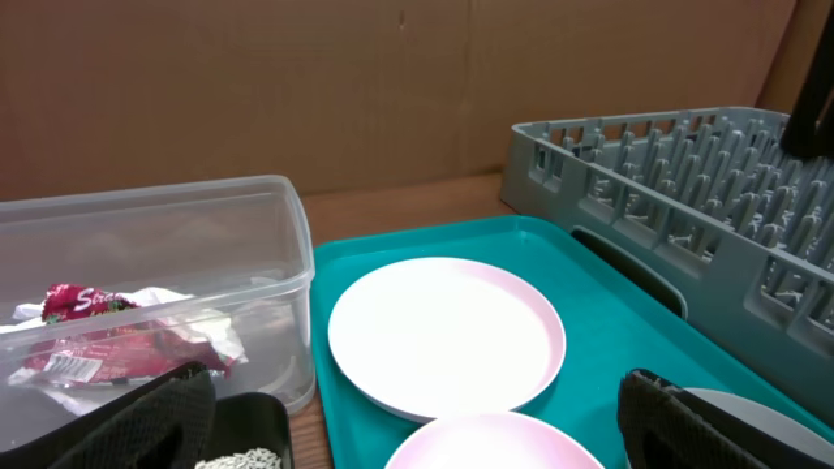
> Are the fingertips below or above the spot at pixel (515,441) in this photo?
Above.
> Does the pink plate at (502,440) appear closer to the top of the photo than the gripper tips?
No.
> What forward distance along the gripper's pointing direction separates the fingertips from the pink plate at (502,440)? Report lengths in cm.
Around 8.9 cm.
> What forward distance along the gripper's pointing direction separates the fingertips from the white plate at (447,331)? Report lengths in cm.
Around 21.5 cm.
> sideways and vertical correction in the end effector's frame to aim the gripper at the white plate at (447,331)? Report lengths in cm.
2.5 cm right, then 15.8 cm down.
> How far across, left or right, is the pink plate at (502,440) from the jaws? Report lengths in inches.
1.9 in right.
